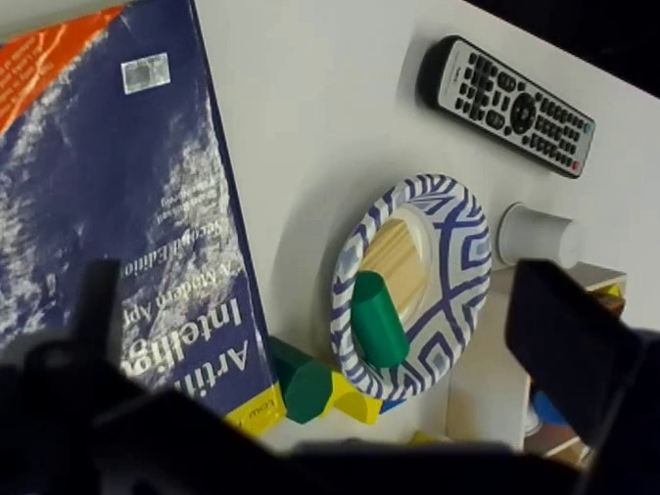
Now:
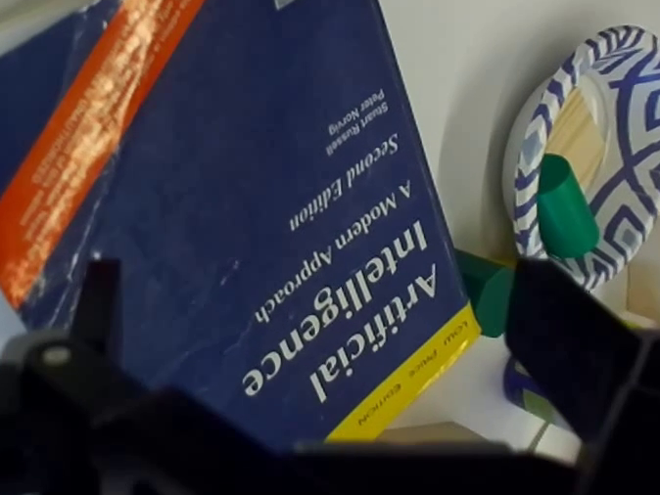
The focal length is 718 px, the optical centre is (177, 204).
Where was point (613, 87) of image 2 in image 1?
[436, 227]
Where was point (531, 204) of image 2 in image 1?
[345, 309]
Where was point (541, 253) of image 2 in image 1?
[351, 356]
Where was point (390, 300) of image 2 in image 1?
[201, 364]
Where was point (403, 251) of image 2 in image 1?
[218, 323]
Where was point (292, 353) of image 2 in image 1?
hidden
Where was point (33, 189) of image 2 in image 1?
out of view
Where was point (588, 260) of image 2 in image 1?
[400, 373]
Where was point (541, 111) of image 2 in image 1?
[360, 229]
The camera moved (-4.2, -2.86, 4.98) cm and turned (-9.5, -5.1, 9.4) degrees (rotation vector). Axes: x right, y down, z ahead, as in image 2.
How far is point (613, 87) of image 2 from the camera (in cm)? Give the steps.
In image 1: (436, 227)
Lens distortion: small
Corrected for the turn = (436, 227) rotated by (9.5, 5.1, -9.4) degrees = (505, 56)
Disparity in x = 505 − 613 = -108 px
Pixels from centre = 505 − 177 = 328 px
Depth = (focal length × move right − pixels from centre × move ahead) / disparity = (718 × (-4.2) − 328 × 4.98) / (-108) = (-3015.6 − 1633.44) / (-108) = -4649.04 / (-108) = 43.0 cm
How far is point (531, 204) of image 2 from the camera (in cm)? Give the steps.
In image 1: (345, 309)
Lens distortion: small
Corrected for the turn = (345, 309) rotated by (9.5, 5.1, -9.4) degrees = (418, 156)
Disparity in x = 418 − 531 = -113 px
Pixels from centre = 418 − 177 = 241 px
Depth = (focal length × move right − pixels from centre × move ahead) / disparity = (718 × (-4.2) − 241 × 4.98) / (-113) = (-3015.6 − 1200.18) / (-113) = -4215.78 / (-113) = 37.3 cm
